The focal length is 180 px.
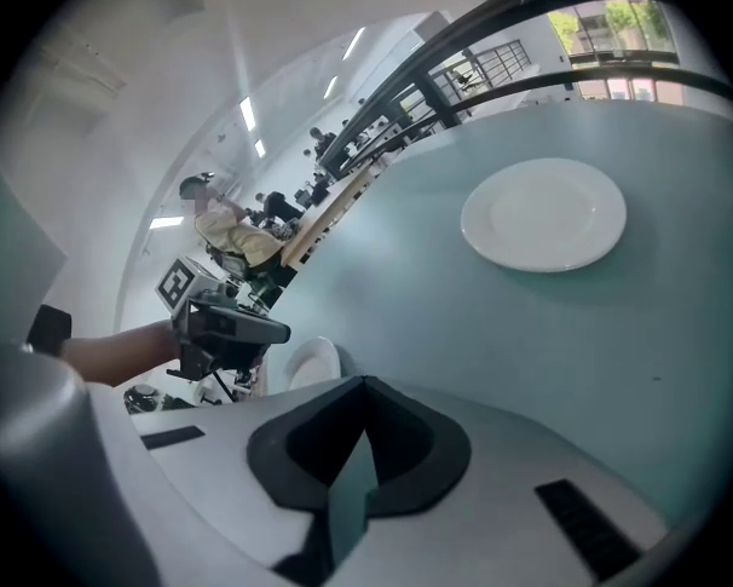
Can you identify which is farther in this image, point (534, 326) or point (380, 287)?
point (380, 287)

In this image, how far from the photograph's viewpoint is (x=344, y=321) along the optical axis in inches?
10.57

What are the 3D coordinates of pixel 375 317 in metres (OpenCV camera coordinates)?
(0.011, 0.030, 0.225)

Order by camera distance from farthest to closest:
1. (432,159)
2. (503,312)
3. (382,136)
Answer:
(382,136), (432,159), (503,312)

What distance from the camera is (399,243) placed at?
0.273 meters

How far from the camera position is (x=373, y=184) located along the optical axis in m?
0.581

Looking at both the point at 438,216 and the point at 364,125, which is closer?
the point at 438,216

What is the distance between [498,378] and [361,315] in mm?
178

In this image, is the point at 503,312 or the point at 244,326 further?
the point at 244,326

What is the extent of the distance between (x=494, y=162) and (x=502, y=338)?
27.3 centimetres

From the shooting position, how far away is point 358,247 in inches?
14.63

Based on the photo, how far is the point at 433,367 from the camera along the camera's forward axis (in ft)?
0.466

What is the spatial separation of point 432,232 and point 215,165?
6318mm

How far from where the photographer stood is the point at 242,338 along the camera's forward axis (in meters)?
0.188

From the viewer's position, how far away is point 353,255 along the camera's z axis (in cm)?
36.5

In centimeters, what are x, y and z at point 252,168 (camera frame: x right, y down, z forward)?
(-372.6, -404.6, 464.8)

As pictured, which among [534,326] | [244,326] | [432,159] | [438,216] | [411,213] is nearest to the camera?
[534,326]

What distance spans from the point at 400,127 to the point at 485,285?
2.987 m

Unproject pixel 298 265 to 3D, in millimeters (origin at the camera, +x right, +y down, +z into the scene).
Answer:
(-440, -178, 1124)

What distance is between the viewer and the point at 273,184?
17.204 ft

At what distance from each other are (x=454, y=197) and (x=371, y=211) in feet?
0.788

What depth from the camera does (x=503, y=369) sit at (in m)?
0.103

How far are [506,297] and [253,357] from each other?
29.3 centimetres
